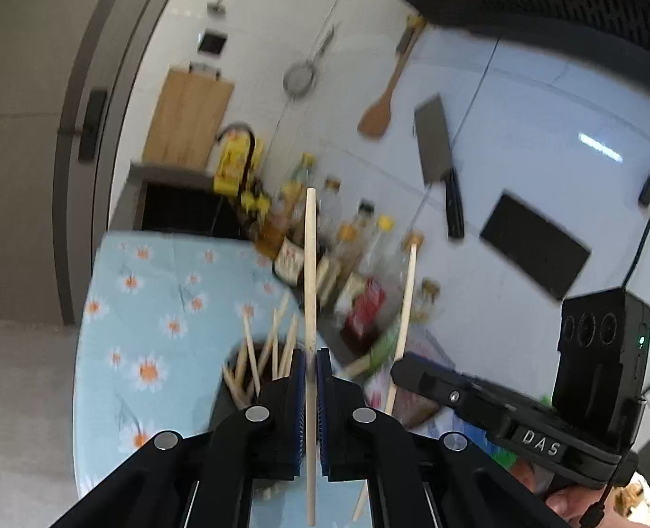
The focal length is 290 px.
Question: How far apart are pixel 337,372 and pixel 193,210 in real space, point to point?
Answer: 84.5 centimetres

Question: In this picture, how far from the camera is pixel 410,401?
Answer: 39.3 centimetres

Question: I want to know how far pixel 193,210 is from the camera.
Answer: 102.2 centimetres

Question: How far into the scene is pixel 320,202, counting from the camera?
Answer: 62.5 centimetres

